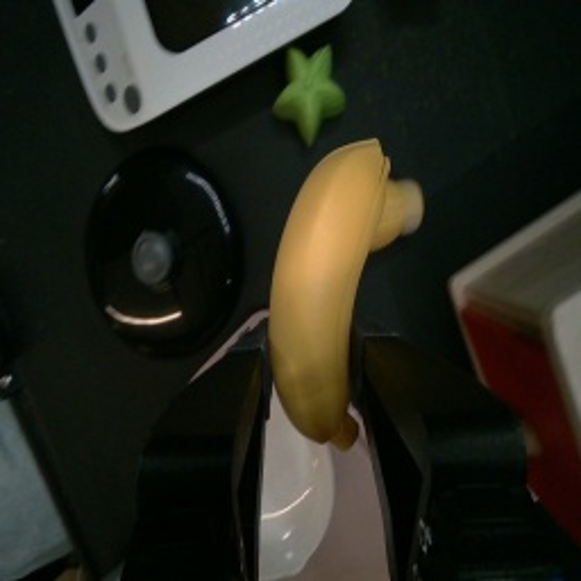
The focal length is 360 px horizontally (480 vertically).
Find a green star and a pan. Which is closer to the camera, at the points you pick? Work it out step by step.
Green star: pixel (307, 91), depth ≈ 22.6 cm
Pan: pixel (278, 504), depth ≈ 25.1 cm
Compare the depths: 22.6 < 25.1
Closer: green star
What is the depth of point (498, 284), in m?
0.228
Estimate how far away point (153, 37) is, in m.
0.208
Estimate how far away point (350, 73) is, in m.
0.250
